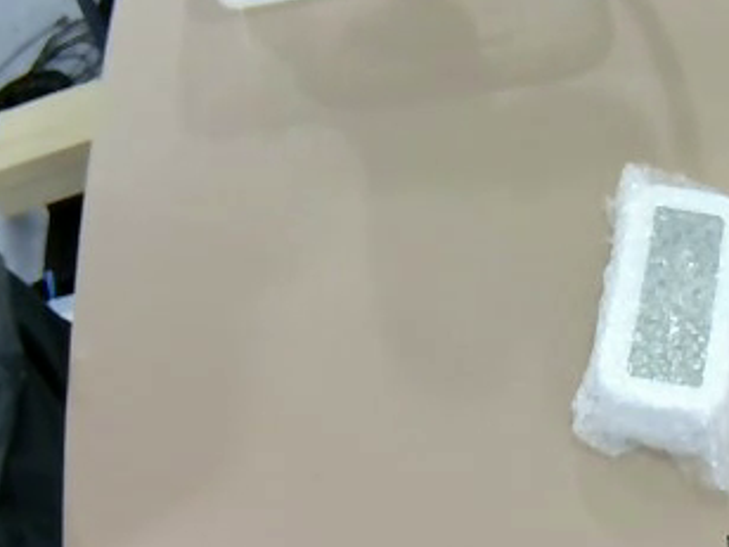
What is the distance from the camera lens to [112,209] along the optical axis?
2.078 feet

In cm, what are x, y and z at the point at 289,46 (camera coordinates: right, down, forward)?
(-6.2, -18.1, 67.1)

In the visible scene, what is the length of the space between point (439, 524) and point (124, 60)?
476 mm

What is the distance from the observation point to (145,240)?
611mm

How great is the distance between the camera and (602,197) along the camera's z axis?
0.545 metres

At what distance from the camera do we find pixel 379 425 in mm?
505

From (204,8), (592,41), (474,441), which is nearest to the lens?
(474,441)

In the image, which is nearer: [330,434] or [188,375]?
[330,434]

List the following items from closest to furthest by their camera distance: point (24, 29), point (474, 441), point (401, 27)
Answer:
point (474, 441)
point (401, 27)
point (24, 29)

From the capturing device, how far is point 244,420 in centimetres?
52.7

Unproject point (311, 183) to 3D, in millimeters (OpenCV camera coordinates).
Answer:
(-38, -63, 600)

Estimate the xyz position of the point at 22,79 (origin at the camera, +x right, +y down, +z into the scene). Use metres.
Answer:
(-0.881, -0.499, 2.056)

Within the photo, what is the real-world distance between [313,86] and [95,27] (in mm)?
1309

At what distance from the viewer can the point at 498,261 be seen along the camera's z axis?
0.539 m

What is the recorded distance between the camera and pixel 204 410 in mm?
537

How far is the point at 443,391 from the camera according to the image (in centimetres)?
50.7

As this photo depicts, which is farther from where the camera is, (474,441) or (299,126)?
(299,126)

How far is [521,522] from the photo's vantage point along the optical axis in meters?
0.459

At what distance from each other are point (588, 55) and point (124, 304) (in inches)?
14.82

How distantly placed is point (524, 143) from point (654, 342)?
0.646 feet

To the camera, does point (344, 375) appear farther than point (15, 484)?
No

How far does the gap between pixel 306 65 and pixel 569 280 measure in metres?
0.275

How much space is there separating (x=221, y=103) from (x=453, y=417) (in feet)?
1.038
